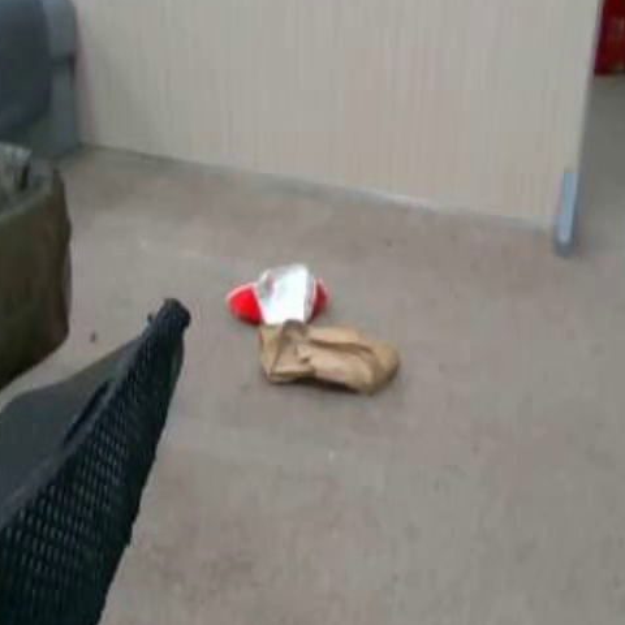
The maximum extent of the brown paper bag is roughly 7.9 inches.
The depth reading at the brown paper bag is 35.4 inches.
